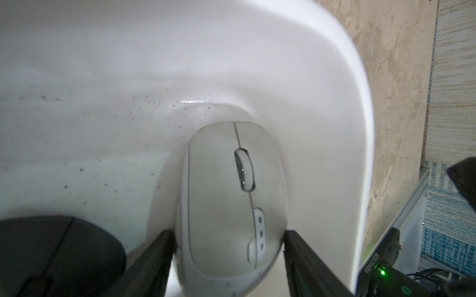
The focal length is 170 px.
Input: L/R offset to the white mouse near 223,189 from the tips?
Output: Left by 0.3 cm.
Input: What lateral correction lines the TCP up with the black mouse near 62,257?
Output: Left by 7.0 cm.
